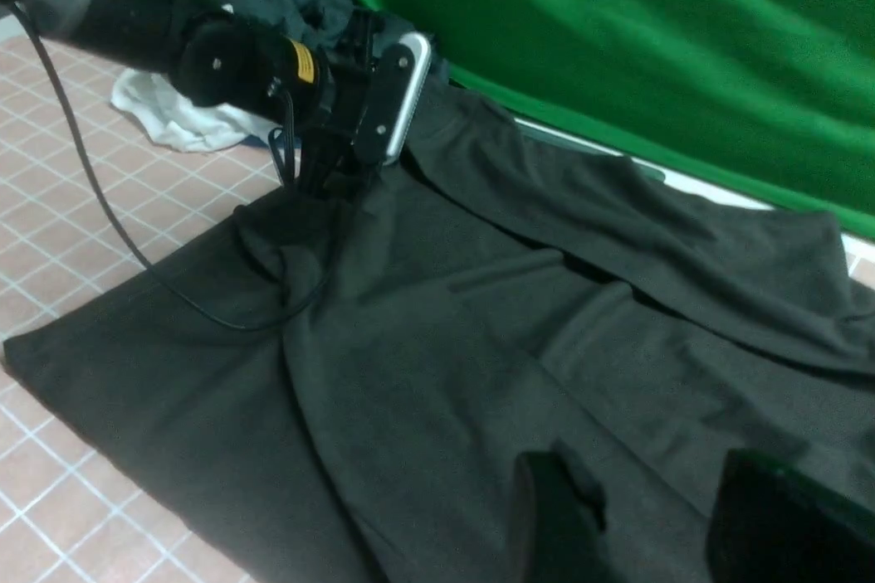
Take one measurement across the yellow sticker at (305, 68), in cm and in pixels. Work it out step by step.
True size: about 2.9 cm
Edges: (301, 43), (308, 83)
Apparent size = sqrt((308 - 301)^2 + (83 - 43)^2) = 41 px
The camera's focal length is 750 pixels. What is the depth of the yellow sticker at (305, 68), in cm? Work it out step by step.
Depth = focal length * true size / apparent size = 750 * 2.9 / 41 = 53.0 cm
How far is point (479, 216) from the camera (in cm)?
66.8
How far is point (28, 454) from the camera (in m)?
0.516
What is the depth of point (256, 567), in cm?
44.9
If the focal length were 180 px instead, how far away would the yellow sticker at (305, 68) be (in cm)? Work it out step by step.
Depth = focal length * true size / apparent size = 180 * 2.9 / 41 = 12.7 cm
